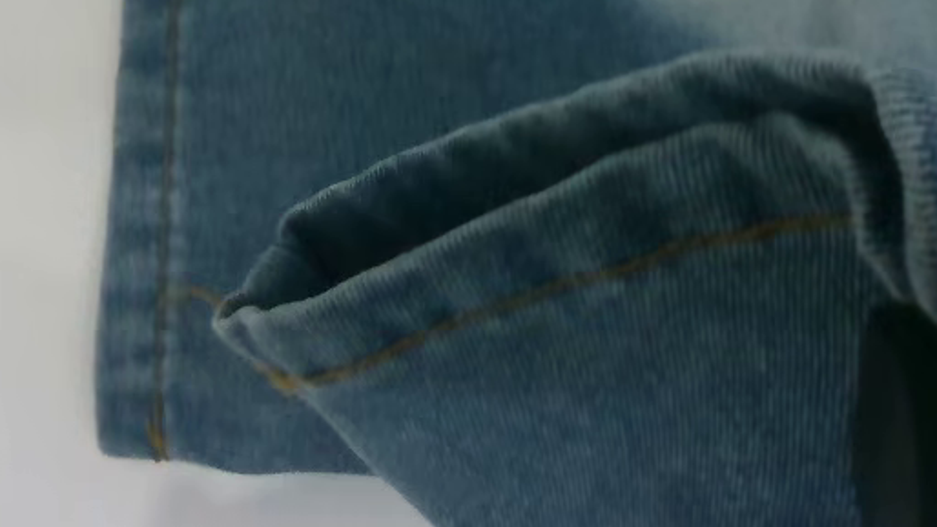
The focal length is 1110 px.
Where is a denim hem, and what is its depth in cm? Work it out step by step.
Position in the image: (133, 336)
Endpoints: (118, 84), (178, 86)
Span in the image = sqrt((178 - 118)^2 + (86 - 84)^2) = 60 px
True span: about 1.4 cm
Depth = focal length * true span / span in the image = 1110 * 1.4 / 60 = 25.9 cm
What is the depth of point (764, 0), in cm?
29.5
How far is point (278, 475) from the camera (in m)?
0.253
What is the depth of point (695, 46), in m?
0.287
